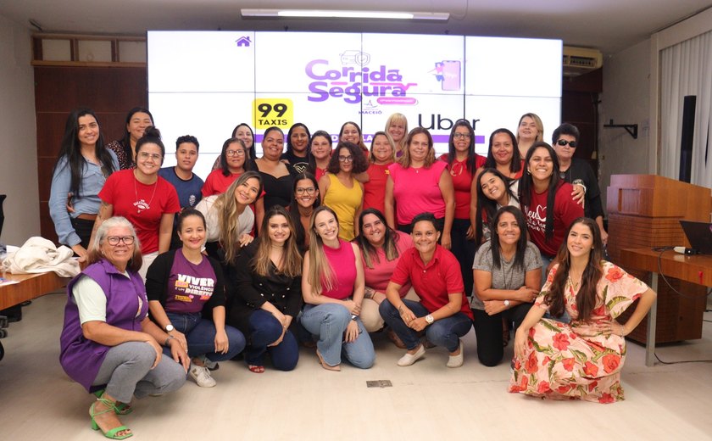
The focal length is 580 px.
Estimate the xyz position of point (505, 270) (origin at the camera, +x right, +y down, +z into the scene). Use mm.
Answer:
(915, 303, 3553)

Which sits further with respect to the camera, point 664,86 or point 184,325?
point 664,86

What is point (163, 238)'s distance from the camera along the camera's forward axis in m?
3.56

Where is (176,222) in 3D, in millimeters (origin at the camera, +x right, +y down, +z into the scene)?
(-1091, 13, 3535)

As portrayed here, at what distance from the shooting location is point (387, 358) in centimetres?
381

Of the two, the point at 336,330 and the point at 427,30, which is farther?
the point at 427,30

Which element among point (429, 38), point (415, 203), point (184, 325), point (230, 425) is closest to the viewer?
point (230, 425)

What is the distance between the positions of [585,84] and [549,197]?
16.8 ft

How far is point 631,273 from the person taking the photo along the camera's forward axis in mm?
3932

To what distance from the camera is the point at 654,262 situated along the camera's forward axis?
342 cm

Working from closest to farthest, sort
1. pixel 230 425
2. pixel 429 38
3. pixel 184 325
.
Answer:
pixel 230 425 < pixel 184 325 < pixel 429 38

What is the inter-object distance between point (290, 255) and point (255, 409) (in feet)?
3.39

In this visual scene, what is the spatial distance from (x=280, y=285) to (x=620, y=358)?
1.97 meters

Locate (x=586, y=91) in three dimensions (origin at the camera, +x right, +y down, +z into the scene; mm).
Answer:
(3178, -1779, 7996)

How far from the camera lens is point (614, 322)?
3.08 metres

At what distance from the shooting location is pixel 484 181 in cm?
377

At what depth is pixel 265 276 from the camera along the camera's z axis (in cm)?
357

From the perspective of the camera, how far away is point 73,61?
277 inches

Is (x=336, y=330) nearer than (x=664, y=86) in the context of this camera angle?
Yes

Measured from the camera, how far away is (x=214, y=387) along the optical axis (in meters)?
3.27

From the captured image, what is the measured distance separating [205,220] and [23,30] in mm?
4828

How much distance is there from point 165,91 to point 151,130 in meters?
2.38

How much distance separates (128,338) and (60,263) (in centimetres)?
84
